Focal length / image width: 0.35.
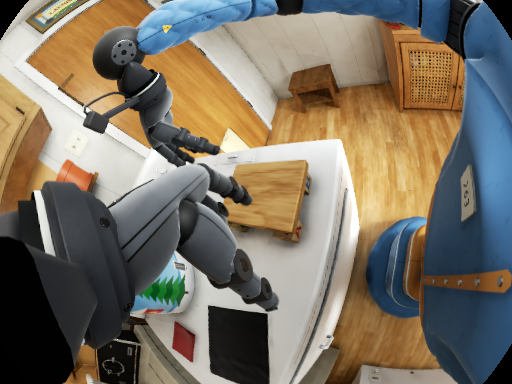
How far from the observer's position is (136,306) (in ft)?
0.92

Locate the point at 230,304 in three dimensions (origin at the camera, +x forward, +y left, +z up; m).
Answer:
(0.345, 0.057, -0.253)

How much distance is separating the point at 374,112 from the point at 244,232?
1598 mm

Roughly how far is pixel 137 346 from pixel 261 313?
2.098 feet

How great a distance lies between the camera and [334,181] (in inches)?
13.28

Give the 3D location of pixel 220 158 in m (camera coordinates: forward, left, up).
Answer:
(0.587, 0.119, 0.112)

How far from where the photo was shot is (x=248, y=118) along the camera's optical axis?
63.22 inches

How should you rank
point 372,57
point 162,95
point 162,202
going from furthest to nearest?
point 372,57 → point 162,95 → point 162,202

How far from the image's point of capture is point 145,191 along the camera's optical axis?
2.76 inches

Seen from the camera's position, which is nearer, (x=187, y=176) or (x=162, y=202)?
(x=162, y=202)

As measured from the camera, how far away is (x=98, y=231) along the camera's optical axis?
3.9 centimetres

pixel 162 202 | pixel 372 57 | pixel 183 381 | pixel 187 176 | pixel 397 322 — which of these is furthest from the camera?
pixel 372 57

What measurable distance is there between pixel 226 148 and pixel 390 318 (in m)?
1.67

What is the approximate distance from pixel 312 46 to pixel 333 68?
0.32m

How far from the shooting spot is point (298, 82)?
144.3 cm

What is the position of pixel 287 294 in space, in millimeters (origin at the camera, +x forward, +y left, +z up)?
(294, -59, -191)

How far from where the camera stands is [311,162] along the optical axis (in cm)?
38.6

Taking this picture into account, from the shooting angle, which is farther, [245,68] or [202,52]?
[245,68]

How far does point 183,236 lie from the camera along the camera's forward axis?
7.9 cm

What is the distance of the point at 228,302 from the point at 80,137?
989 millimetres

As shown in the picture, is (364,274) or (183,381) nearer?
(183,381)

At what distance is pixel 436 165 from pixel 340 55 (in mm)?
1285

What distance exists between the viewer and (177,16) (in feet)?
0.41
